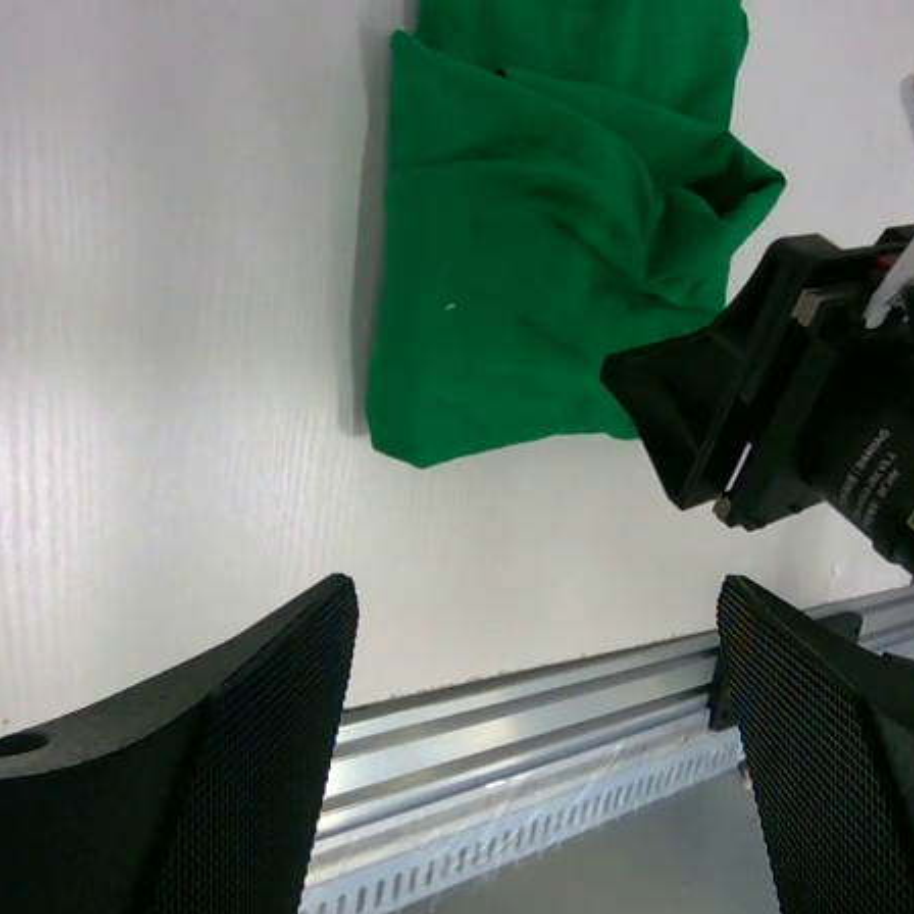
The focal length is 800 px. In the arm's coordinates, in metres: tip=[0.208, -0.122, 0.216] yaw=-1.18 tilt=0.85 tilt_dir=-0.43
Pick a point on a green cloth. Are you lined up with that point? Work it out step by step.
Green cloth: at (576, 194)
Spot straight below the gripper: (185, 402)
Gap right in the image ≈ 0.153 m
Gap up in the image ≈ 0.074 m
Image right, in the arm's axes = (cos(yaw), sin(yaw)) = (cos(-1.18), sin(-1.18)) = (0.381, -0.925)
Image up, in the arm's axes = (-sin(yaw), cos(yaw)) = (0.925, 0.381)
Move = gap right × image right + gap up × image up = 0.153 × (0.381, -0.925) + 0.074 × (0.925, 0.381) = (0.127, -0.113) m
Goal = tip + move = (0.208, -0.122) + (0.127, -0.113) = (0.335, -0.235) m
Length of the move = √(0.127² + (-0.113)²) = 0.170 m
Lined up (within 0.02 m)? 0.170 ≥ 0.02, so no
